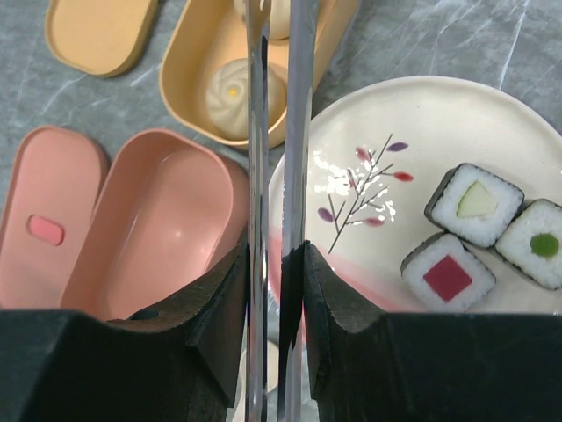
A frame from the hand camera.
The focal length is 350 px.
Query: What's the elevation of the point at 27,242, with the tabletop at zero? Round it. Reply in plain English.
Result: Relative to the tabletop, the height of the point at 27,242 is 0in.
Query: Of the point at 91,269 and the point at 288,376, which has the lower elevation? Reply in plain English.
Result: Of the point at 91,269 and the point at 288,376, the point at 91,269 is lower.
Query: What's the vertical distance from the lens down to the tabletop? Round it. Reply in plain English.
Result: The camera is 10in above the tabletop.
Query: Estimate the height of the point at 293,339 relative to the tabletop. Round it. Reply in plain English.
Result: The point at 293,339 is 5in above the tabletop.
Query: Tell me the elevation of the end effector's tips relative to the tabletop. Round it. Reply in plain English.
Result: The fingertips are 4in off the tabletop.
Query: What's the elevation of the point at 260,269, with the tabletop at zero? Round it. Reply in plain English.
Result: Measured up from the tabletop, the point at 260,269 is at 5in.
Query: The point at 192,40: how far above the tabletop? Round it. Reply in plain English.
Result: Measured up from the tabletop, the point at 192,40 is at 1in.
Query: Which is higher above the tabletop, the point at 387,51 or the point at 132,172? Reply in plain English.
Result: The one that's higher is the point at 132,172.
